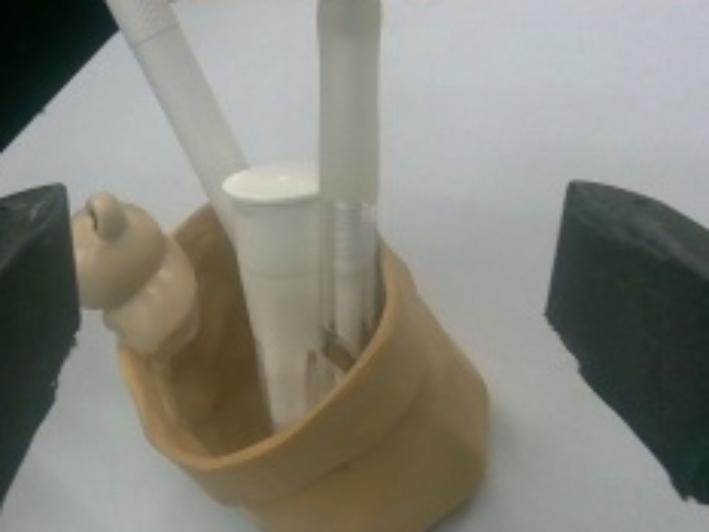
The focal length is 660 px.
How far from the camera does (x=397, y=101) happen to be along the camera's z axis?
0.29 metres

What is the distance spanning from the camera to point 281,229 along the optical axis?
0.13m

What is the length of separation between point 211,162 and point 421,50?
188 millimetres

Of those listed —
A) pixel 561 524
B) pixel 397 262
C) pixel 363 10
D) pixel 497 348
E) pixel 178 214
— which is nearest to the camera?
pixel 363 10

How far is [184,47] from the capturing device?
0.14 metres

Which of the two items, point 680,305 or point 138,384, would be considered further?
point 138,384

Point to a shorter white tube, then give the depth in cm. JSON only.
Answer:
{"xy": [278, 275], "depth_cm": 13.6}

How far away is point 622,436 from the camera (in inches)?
6.92

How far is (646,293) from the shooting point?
2.89 inches

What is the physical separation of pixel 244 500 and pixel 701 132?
181 millimetres

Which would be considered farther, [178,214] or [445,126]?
[178,214]

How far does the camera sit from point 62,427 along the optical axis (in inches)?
9.85

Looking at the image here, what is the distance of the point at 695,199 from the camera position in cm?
20.8

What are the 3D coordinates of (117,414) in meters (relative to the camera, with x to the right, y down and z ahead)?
(-0.090, 0.057, 0.244)

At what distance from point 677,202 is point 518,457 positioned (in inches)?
3.61

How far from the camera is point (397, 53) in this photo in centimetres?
31.4

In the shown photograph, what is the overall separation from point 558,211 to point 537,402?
6.7cm

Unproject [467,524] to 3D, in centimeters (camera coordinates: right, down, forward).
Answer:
(2.8, 6.5, 17.6)
